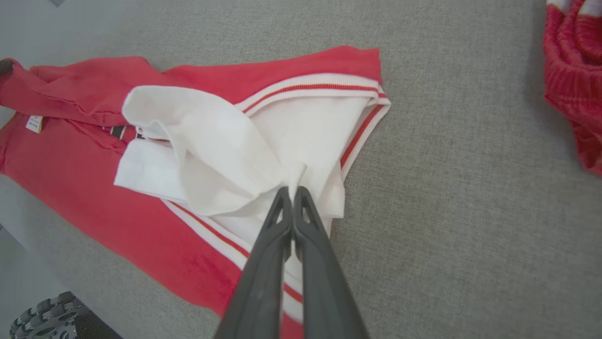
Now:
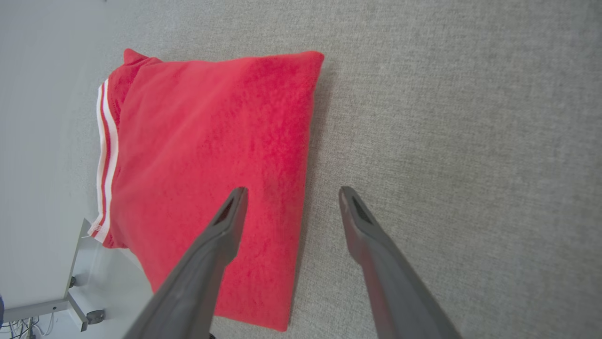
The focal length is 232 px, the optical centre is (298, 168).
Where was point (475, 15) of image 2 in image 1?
[262, 47]
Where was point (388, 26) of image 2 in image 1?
[222, 49]
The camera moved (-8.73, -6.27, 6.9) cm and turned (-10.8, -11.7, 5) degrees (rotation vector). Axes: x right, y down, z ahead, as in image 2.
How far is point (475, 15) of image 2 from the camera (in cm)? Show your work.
Same point in image 1: (262, 47)
Lens distortion: too large to triangulate
Depth ≈ 10.5 cm
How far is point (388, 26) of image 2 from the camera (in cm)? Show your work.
Same point in image 1: (222, 49)
Lens distortion: small
With the camera's turn undone = (222, 49) rotated by (10.8, 11.7, -5) degrees = (253, 1)
Disparity in x = 253 − 388 = -135 px
Pixels from centre = 253 − 298 = -45 px
Depth = (focal length × move right − pixels from centre × move ahead) / disparity = (232 × (-8.73) − (-45) × 6.9) / (-135) = (-2025.36 − (-310.5)) / (-135) = -1714.86 / (-135) = 12.7 cm
